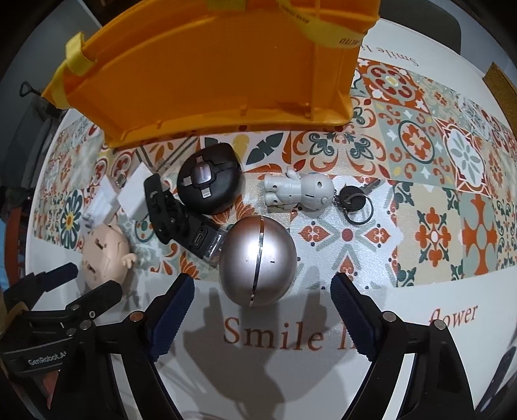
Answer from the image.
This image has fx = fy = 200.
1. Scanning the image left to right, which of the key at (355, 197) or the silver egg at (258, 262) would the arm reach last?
the key
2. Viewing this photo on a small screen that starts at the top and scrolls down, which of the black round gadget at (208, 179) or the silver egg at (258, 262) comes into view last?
the silver egg
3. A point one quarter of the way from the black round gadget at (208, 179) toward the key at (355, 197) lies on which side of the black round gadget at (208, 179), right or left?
right
